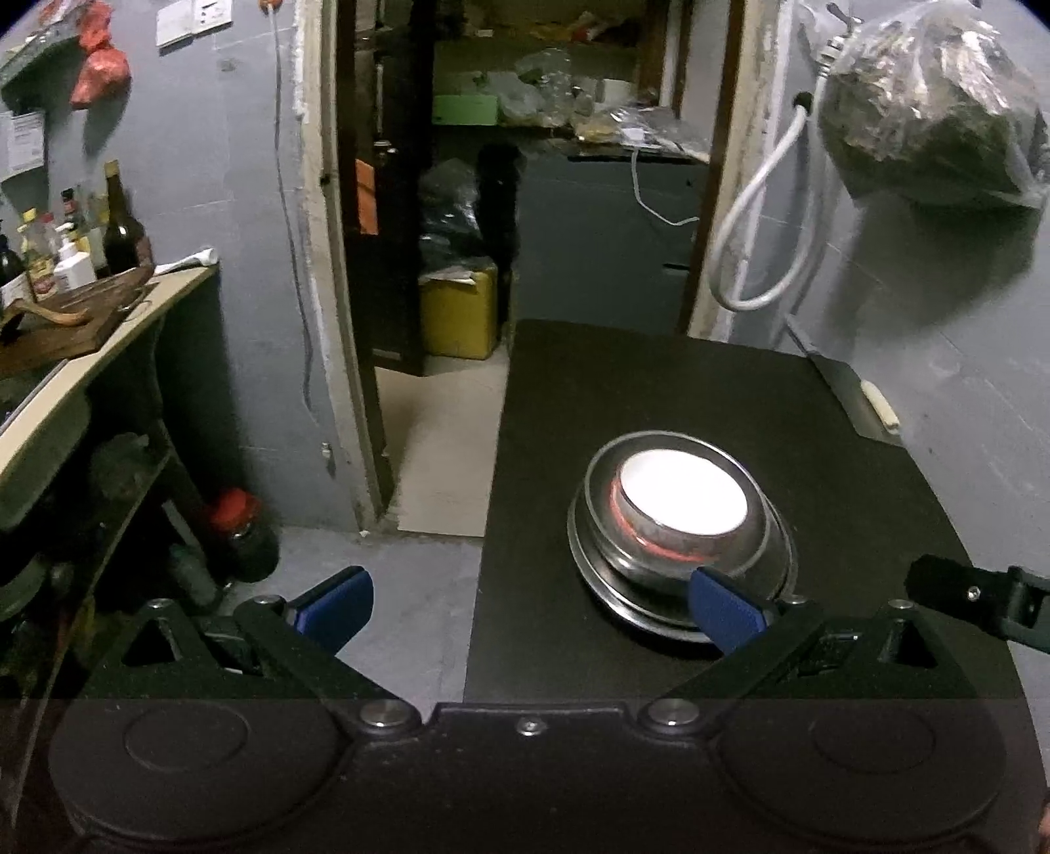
The vertical direction in the picture that takes the hose seen at (751,193) to the steel plate seen at (604,594) is down.
Vertical direction of the yellow box seen at (459,315) from the steel plate seen at (604,594) in the frame: up
The way the yellow box seen at (459,315) must go, vertically in the frame, to land at the steel bowl seen at (755,519) is down.
In this photo, the way the hose seen at (751,193) must go, left or right, to reach the doorway seen at (499,263) is left.
For the yellow box seen at (459,315) to get to the steel bowl seen at (755,519), it must be dragged across the image to the right.
